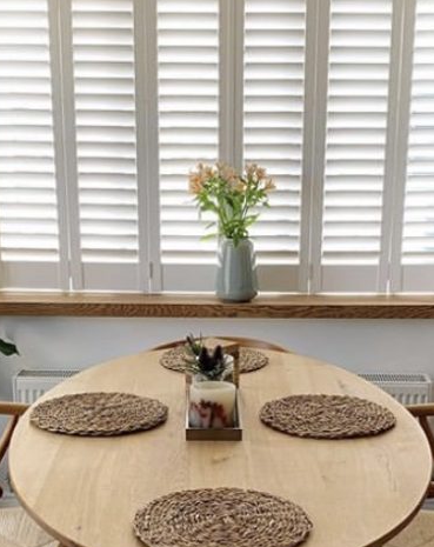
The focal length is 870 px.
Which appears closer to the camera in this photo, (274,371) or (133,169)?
(274,371)

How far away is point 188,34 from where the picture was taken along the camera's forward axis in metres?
3.02

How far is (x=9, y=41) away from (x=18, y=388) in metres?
1.19

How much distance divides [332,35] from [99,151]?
0.88 meters

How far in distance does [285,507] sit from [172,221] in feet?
5.54

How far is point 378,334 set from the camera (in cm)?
310

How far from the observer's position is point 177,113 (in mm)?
3066

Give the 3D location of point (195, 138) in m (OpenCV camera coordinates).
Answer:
(-0.07, -0.47, 3.08)

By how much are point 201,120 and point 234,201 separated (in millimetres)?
337

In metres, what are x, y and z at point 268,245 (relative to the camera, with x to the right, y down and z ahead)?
(0.19, -0.10, 3.14)

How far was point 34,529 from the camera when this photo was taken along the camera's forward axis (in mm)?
2090

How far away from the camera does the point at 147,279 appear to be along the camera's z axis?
10.4 feet

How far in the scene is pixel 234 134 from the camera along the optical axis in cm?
307

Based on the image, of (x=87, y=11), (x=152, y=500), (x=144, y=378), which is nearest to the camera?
(x=152, y=500)

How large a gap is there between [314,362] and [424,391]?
62 cm

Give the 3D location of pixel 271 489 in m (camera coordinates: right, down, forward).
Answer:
(0.11, 0.42, 1.68)

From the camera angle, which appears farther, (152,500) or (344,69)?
(344,69)

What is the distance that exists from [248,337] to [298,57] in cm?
98

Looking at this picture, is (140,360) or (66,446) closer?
(66,446)

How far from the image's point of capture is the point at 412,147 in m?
3.08

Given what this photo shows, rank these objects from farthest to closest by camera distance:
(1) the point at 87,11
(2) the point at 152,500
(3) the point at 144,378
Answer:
(1) the point at 87,11, (3) the point at 144,378, (2) the point at 152,500

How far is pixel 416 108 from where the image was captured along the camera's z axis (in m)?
3.05

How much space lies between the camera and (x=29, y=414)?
2093mm
